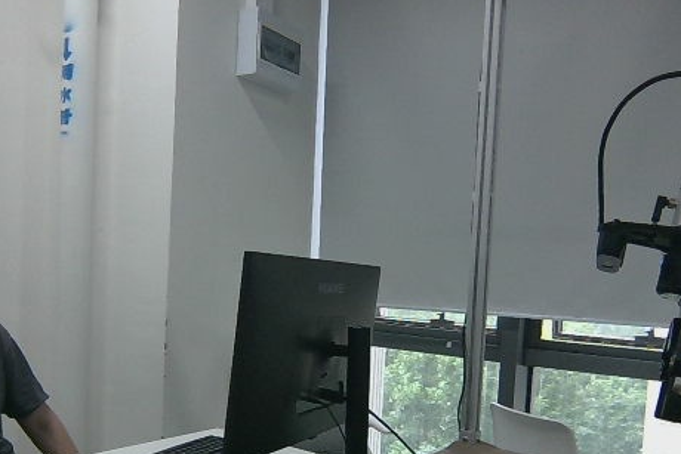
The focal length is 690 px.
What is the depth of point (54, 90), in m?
2.510
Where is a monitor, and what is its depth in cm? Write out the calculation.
Position in the image: (298, 388)
Edge pixels: (295, 444), (315, 259)
Span in pixels = sqrt((315 - 295)**2 + (444 - 259)**2) = 186 px
Actual span ~ 31.7 cm
Distance from the camera = focal length * actual span / span in pixels = 690 * 31.7 / 186 = 117.6 cm
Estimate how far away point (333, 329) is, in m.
1.244
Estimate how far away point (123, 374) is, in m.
2.447
